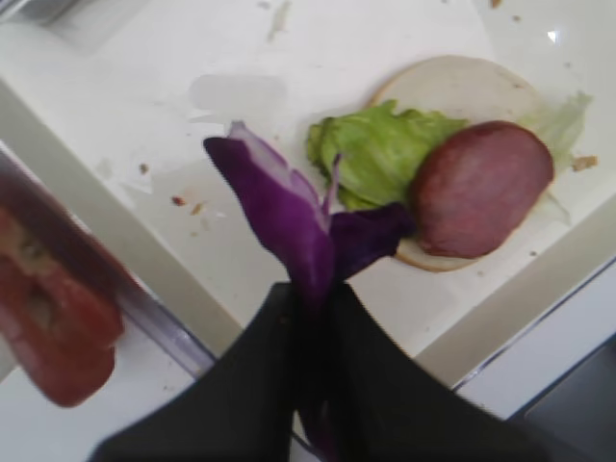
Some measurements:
how far past the surface at (249, 392) is the surface at (164, 29), depth-wise
A: 4.6 in B: 6.7 in C: 9.7 in

A

Range to the glossy dark purple cabbage strip at (290, 217)?
A: 4.4 in B: 6.8 in

A

Would you say the surface at (261, 415) lies more than 6 in from where the camera is?
A: No B: Yes

A

What's the range from the camera to the surface at (599, 324)?
A: 4.2 in B: 9.9 in C: 6.5 in

B

Straight-line distance, the glossy dark purple cabbage strip at (290, 217) to the surface at (261, 415)?
A: 2.2 in B: 4.4 in C: 9.0 in D: 18.2 in

A

